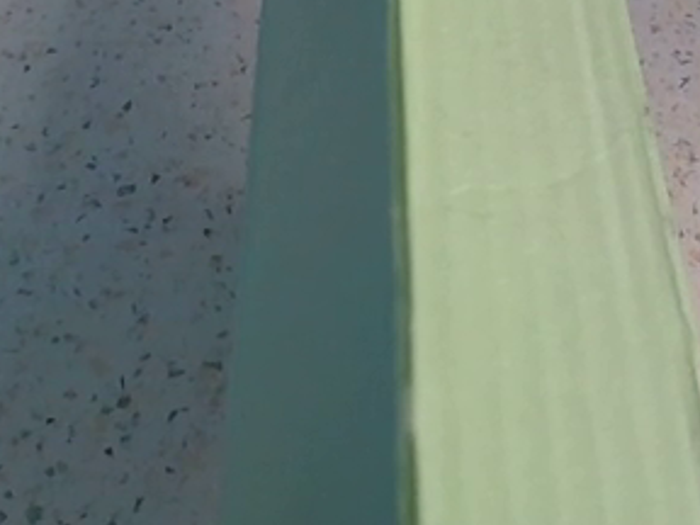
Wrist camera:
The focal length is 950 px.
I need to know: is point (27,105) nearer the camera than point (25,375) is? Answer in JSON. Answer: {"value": false}
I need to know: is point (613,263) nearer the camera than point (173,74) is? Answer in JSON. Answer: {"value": true}
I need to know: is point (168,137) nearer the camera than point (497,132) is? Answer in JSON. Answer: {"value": false}
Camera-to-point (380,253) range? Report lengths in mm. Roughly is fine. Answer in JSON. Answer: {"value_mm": 75}
